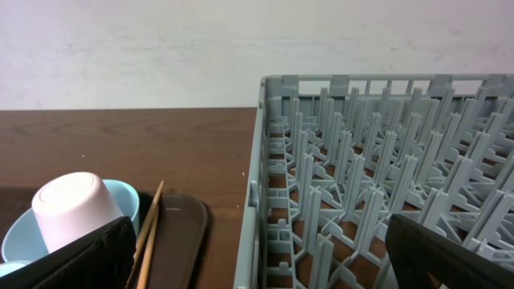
Q1. If the gripper swept sideways toward the pale round cup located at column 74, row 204, which of its sides, right or left, would the gripper reach last, as seen from the camera?
A1. left

Q2. Someone who gets it right says the pale round cup is on which side of the gripper in the camera view, left or right?
A2. left

